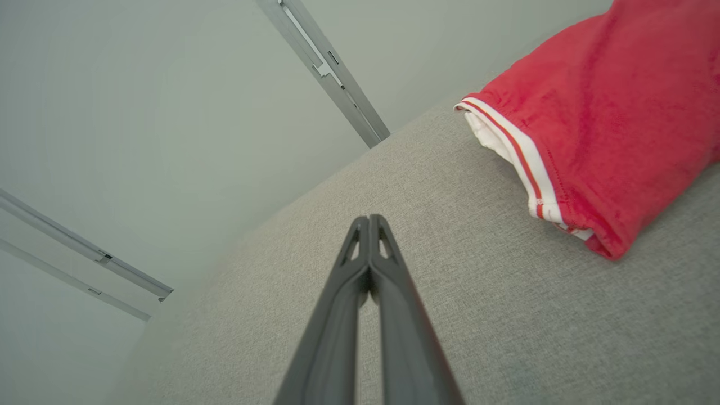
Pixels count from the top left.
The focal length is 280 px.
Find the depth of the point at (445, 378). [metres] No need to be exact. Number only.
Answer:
0.05
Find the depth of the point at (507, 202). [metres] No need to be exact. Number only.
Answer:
0.22
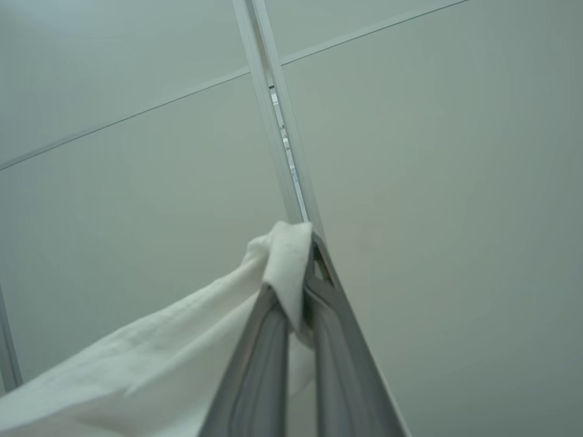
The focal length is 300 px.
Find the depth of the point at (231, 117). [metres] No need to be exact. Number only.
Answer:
0.78
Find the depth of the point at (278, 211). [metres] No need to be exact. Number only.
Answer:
0.77
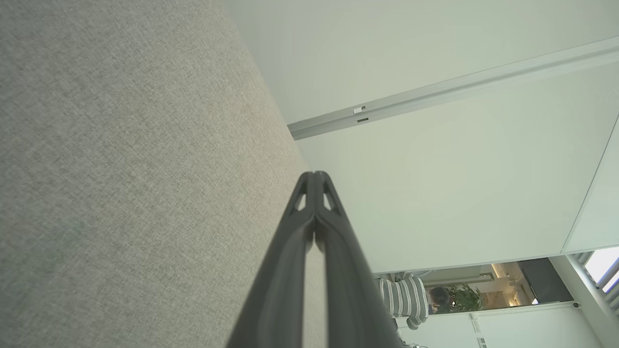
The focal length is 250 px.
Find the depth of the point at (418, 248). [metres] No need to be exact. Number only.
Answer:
1.24
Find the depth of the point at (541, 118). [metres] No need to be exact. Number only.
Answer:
0.73
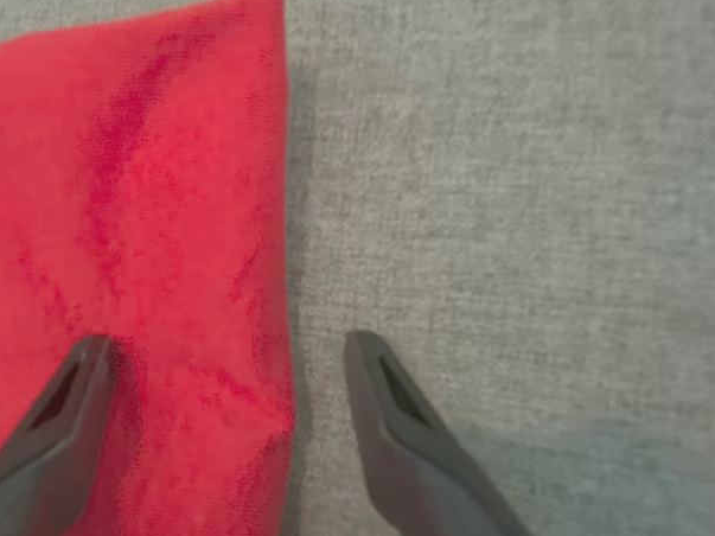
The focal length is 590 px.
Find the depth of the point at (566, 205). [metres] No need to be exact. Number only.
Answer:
0.10
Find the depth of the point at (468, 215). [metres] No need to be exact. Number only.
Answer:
0.11
